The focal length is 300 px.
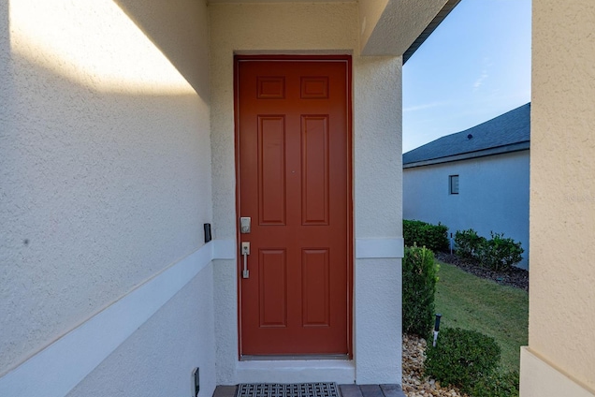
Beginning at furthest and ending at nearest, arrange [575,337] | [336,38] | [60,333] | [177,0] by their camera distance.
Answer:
1. [336,38]
2. [177,0]
3. [60,333]
4. [575,337]

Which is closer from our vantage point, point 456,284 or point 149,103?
point 149,103

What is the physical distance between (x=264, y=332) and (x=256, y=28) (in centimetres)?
251

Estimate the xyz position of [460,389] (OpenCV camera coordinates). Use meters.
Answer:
(1.32, 1.54, 2.42)

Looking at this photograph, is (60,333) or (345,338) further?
(345,338)

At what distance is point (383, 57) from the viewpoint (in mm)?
2377

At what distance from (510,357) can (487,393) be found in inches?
55.4

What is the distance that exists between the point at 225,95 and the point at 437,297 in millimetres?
4523

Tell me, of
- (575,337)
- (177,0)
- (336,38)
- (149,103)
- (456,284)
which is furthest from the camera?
(456,284)

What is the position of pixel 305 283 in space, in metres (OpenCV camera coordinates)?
(0.07, 0.72, 2.56)

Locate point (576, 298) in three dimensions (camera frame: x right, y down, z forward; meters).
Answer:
(0.62, 0.22, 0.66)

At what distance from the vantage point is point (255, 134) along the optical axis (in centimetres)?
253

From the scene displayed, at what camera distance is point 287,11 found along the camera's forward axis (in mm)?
2381

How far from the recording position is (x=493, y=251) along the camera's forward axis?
249 inches

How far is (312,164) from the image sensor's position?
8.34 ft

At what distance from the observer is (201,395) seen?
6.72 feet

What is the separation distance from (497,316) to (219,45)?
4.82 meters

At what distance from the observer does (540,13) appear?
77 cm

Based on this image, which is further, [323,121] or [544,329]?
[323,121]

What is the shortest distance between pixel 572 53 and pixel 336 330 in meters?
2.40

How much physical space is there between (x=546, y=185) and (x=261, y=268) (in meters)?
2.14

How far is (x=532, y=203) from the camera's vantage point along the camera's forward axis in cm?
80

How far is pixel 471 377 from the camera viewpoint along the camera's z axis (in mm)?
2364
